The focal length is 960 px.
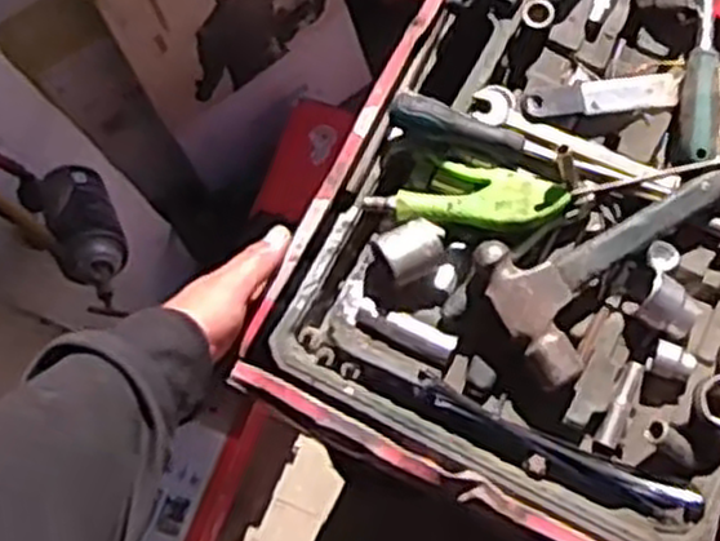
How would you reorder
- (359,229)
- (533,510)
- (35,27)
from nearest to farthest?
1. (533,510)
2. (359,229)
3. (35,27)

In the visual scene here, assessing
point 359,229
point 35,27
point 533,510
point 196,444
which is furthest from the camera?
point 196,444

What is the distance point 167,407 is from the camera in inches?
23.96

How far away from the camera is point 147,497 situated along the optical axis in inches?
22.80

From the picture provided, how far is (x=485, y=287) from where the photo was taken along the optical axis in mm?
690

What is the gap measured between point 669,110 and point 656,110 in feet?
0.034

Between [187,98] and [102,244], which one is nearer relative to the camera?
[102,244]

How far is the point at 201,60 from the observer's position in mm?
1352

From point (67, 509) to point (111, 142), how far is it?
3.232ft

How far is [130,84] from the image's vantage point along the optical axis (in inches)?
52.92

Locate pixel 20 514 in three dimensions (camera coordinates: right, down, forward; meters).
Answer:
(-0.148, 0.106, 0.453)

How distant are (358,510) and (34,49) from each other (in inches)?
30.37

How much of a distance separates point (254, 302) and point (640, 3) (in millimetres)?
398

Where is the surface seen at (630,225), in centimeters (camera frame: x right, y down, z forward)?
(20.2, -3.4, 70.5)

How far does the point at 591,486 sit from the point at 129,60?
855mm

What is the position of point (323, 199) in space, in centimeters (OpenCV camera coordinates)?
(-2.7, -5.4, 72.7)

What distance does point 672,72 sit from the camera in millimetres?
762

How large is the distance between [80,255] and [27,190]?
0.281 ft

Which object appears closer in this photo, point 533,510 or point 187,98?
point 533,510

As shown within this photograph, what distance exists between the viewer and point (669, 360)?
69.6 centimetres

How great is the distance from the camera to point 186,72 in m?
1.344

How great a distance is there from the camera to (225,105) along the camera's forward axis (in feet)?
4.758

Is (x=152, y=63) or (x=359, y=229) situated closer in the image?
(x=359, y=229)
